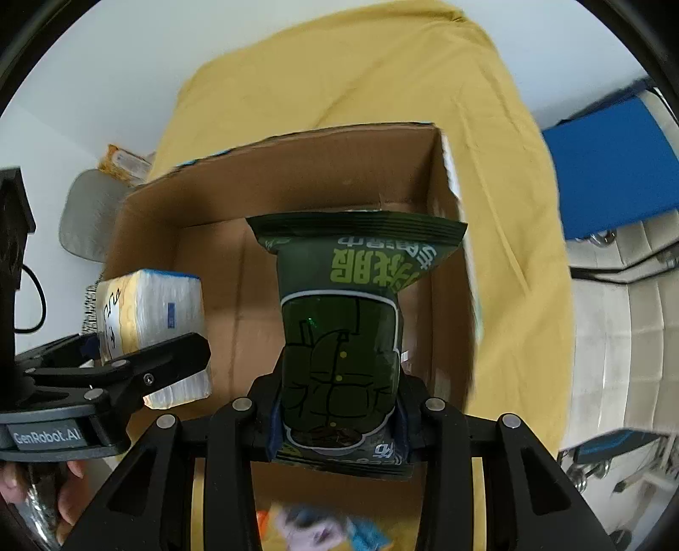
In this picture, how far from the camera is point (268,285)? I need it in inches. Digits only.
9.8
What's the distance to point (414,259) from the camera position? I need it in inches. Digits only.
3.3
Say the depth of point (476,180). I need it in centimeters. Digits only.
21.5
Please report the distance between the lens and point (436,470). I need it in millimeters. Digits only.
54
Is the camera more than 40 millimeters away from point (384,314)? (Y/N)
Y
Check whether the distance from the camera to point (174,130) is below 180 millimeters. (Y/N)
N
